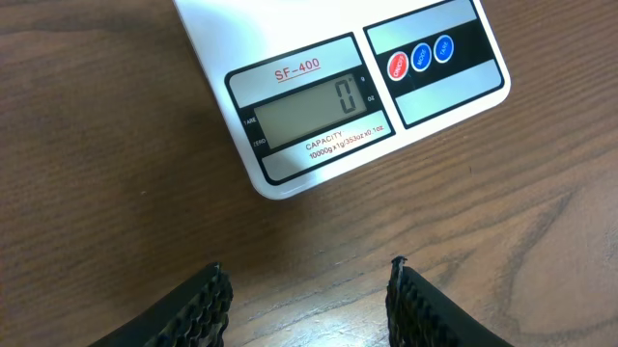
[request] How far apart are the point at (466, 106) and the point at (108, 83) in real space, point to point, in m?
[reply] 0.183
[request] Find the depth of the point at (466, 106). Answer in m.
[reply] 0.166
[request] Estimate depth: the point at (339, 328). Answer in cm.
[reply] 14.9
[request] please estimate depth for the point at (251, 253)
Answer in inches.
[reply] 5.9
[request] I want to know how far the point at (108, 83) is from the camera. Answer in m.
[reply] 0.153
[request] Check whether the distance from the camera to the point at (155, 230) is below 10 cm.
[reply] No.
